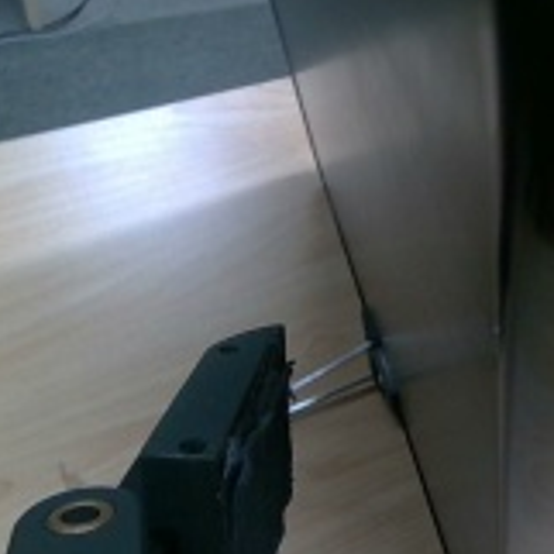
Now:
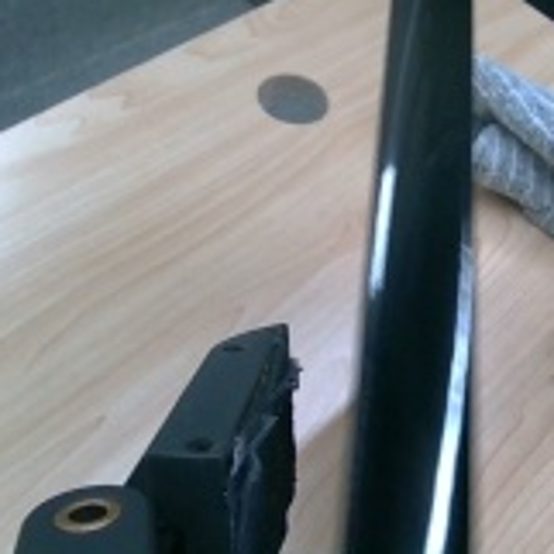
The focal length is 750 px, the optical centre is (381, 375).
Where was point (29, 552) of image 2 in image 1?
on the gripper
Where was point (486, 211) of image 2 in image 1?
out of view
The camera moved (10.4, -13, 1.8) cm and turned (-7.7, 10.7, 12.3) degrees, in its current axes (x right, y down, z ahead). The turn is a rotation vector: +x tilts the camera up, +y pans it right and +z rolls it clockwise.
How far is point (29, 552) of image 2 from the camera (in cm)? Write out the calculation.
Same point in image 1: it moves with the camera, so can't triangulate
Depth ~ 6.6 cm
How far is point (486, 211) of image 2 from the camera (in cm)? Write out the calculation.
Same point in image 1: out of view, so can't triangulate
Depth ~ 49.7 cm
